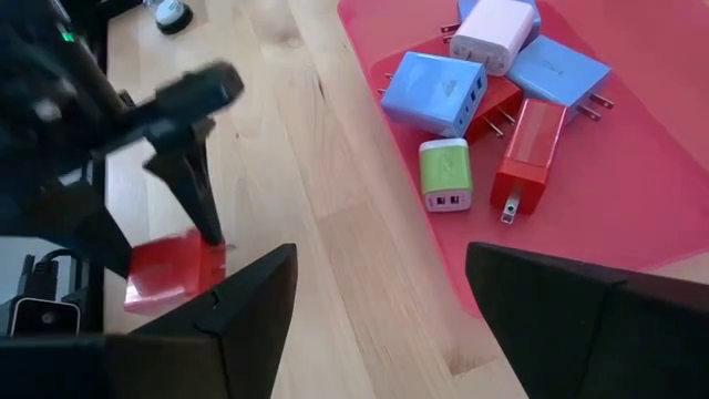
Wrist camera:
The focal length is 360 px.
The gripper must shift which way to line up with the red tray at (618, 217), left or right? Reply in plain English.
With the gripper as reference, the red tray at (618, 217) sits to the right.

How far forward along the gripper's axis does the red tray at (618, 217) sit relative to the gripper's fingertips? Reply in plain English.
The gripper's remaining advance to be level with the red tray at (618, 217) is 107 millimetres.

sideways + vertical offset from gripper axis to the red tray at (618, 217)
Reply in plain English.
In the gripper frame, pointing the fingers straight at the red tray at (618, 217) calls for a shift of 154 millimetres right and 33 millimetres down.

